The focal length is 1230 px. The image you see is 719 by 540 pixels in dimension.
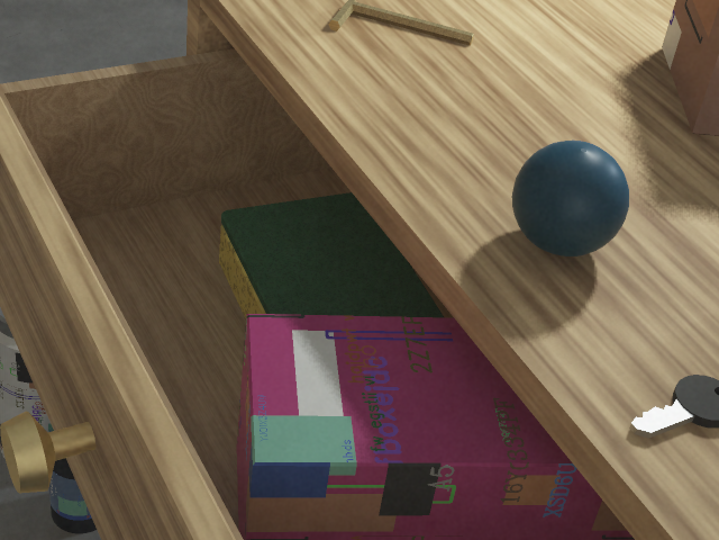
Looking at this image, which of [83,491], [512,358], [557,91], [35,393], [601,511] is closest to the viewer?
[512,358]

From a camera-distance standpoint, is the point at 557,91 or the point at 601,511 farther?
the point at 557,91

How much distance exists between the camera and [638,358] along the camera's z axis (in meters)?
0.392

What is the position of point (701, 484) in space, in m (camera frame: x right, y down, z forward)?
(0.098, 0.062, 0.353)

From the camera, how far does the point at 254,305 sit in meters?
0.528

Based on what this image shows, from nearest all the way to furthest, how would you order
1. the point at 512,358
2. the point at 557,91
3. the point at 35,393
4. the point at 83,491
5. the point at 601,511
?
1. the point at 512,358
2. the point at 601,511
3. the point at 83,491
4. the point at 557,91
5. the point at 35,393

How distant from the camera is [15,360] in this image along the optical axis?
2.740 ft

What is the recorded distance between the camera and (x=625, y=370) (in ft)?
1.269

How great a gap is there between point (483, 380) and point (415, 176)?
0.082 metres

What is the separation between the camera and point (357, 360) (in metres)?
0.430

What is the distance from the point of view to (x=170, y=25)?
4.789 ft

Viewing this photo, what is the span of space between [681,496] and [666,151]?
0.603 ft

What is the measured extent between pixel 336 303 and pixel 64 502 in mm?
421

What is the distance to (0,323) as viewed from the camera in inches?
32.46

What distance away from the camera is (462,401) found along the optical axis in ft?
1.379

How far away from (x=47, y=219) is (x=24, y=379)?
43.6 centimetres

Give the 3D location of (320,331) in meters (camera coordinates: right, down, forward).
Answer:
(-0.014, 0.022, 0.439)

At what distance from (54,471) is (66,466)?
15 millimetres

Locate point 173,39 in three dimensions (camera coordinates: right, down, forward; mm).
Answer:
(-218, -269, 1434)

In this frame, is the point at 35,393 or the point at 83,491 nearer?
the point at 83,491

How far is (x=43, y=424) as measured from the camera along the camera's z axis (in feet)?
2.867

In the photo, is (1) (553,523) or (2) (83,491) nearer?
(1) (553,523)

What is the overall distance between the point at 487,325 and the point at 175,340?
0.180 meters
